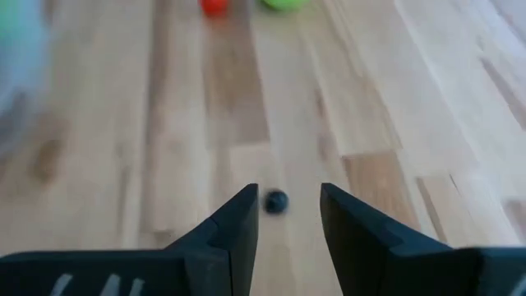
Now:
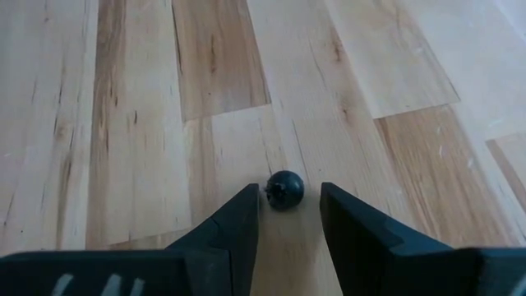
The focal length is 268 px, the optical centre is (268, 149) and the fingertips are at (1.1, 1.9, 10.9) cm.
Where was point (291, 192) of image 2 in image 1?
[281, 207]
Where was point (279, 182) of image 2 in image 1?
[273, 200]
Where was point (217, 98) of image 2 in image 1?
[232, 133]
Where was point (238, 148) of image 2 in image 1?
[245, 172]
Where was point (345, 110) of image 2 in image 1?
[322, 149]
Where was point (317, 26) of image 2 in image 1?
[307, 86]
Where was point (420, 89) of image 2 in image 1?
[375, 137]
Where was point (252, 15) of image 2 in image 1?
[261, 73]
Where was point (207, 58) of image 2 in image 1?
[226, 103]
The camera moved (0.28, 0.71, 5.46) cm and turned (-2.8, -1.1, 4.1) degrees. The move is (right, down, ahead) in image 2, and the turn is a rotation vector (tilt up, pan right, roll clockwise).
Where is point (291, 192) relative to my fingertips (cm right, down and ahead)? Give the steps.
Match in image 1: (281, 207)
Lens distortion: small
Without the rotation = (281, 207) rotated by (2.8, 1.1, -4.1) degrees = (290, 192)
Parallax in x = 290 − 291 = -1 px, too small to triangulate
Depth by eye ≈ 10.5 cm
Right of the camera = (x − centre x) × depth / focal length = (291 − 268) × 10.5 / 268 = 0.9 cm
Down from the camera = (y − centre y) × depth / focal length = (192 − 149) × 10.5 / 268 = 1.7 cm
From the fingertips = (right, down, depth) − fingertips = (0.9, 1.7, 10.5) − (1.1, 1.9, 10.9) = (-0.2, -0.2, -0.4) cm
Would the fingertips close on that exact spot? yes
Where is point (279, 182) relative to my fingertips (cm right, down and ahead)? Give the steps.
Match in image 1: (273, 200)
Lens distortion: small
Without the rotation = (273, 200) rotated by (2.8, 1.1, -4.1) degrees = (281, 186)
Parallax in y = 186 − 182 = 4 px, too small to triangulate
Depth by eye ≈ 10.5 cm
Right of the camera = (x − centre x) × depth / focal length = (279 − 268) × 10.5 / 268 = 0.4 cm
Down from the camera = (y − centre y) × depth / focal length = (182 − 149) × 10.5 / 268 = 1.3 cm
From the fingertips = (right, down, depth) − fingertips = (0.4, 1.3, 10.5) − (1.1, 1.9, 10.9) = (-0.7, -0.6, -0.4) cm
Would the fingertips close on that exact spot? yes
